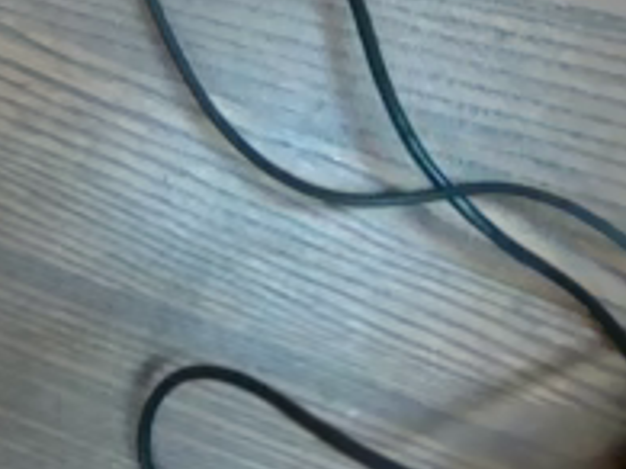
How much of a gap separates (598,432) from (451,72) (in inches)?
5.40

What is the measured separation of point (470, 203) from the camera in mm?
376

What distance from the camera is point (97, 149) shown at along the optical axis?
0.348 metres

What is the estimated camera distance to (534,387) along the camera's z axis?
1.260ft

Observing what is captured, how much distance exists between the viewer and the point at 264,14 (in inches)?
14.17

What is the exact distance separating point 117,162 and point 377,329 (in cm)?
10.7

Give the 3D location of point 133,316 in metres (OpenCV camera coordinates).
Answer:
(-0.062, 0.028, 0.352)

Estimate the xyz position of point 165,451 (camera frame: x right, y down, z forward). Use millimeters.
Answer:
(-51, 73, 355)

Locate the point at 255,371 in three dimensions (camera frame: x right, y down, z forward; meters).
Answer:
(-0.021, 0.046, 0.361)

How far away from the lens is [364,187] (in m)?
0.369

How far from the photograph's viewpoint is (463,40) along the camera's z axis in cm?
37.6

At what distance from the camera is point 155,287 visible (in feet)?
1.158

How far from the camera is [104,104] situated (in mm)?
348

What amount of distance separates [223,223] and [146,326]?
44 millimetres

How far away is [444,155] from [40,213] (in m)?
0.142

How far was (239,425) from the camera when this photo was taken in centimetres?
36.1

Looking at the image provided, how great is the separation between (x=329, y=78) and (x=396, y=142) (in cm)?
3.3
